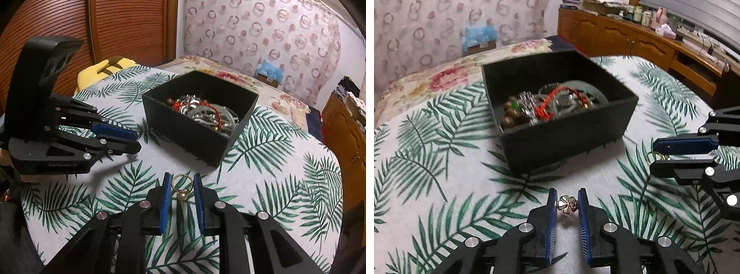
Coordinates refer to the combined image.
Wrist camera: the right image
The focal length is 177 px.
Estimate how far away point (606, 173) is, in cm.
16.5
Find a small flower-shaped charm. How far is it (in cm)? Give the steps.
Location: (567, 205)
Endpoints: (566, 215), (569, 195)
Size in the image = √((569 - 566)² + (215 - 195)²) = 20 px
Actual size ≈ 1.5 cm
Distance = focal length × actual size / size in the image = 177 × 1.5 / 20 = 13.3 cm
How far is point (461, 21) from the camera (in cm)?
120.6
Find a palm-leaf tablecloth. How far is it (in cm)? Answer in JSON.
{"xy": [424, 184], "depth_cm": 13.4}
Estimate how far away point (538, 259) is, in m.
0.067
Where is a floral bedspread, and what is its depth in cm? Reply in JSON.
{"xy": [433, 81], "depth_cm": 78.4}
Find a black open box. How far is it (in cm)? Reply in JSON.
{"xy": [568, 138], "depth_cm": 14.6}
